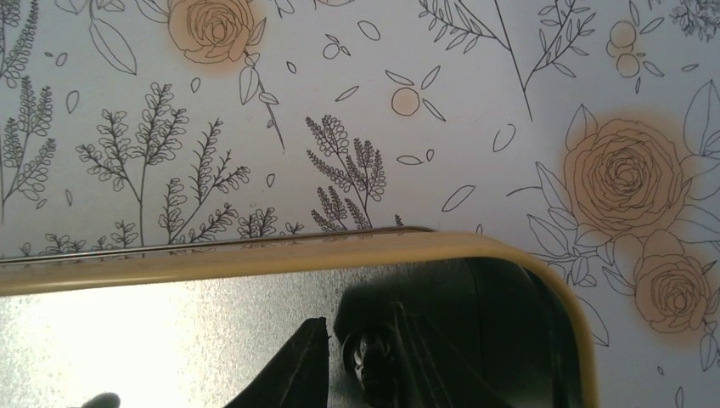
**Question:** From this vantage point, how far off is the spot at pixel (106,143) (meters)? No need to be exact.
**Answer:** 0.11

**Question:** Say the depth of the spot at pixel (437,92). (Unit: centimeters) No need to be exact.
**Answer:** 12

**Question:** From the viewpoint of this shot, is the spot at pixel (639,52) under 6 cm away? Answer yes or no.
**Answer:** no

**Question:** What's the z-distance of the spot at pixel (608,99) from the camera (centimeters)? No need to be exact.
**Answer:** 12

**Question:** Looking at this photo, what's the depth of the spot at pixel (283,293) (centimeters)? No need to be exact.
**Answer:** 11

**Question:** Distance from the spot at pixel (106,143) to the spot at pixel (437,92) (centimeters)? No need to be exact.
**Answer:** 10

